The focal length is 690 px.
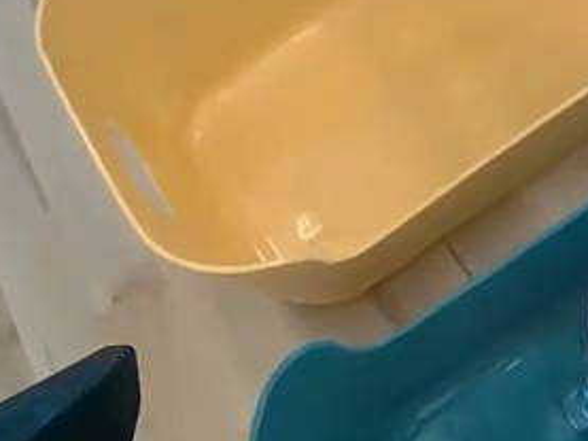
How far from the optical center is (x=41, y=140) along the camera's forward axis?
0.43 m

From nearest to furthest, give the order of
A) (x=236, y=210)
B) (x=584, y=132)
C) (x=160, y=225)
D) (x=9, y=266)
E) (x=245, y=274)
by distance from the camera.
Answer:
(x=245, y=274), (x=160, y=225), (x=584, y=132), (x=236, y=210), (x=9, y=266)

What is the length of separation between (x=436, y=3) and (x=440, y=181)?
0.354 feet

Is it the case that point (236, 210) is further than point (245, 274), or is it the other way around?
point (236, 210)

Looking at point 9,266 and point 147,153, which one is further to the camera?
point 9,266

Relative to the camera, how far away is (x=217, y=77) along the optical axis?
39.3 centimetres

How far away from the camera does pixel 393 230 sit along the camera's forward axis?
0.27m

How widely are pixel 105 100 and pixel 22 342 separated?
15.6 centimetres

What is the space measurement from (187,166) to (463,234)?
0.15 metres

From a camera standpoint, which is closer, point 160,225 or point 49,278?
point 160,225

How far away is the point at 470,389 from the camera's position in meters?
0.30

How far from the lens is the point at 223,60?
389mm

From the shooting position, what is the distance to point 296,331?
0.34 metres

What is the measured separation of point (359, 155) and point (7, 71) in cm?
25.3

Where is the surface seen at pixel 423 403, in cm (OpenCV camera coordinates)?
(5.9, 8.3, 30.7)

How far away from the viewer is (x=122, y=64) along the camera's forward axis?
33.6cm

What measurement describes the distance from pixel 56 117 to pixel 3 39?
85 mm

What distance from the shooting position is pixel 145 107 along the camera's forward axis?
35.4 centimetres

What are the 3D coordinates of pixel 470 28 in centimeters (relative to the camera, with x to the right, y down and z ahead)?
(9.5, -10.2, 37.3)

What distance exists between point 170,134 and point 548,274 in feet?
0.67

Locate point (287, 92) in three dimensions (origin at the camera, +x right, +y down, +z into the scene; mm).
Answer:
(-3, -71, 390)

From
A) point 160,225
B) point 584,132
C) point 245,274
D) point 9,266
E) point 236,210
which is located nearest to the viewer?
point 245,274

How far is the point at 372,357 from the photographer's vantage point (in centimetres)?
25.9
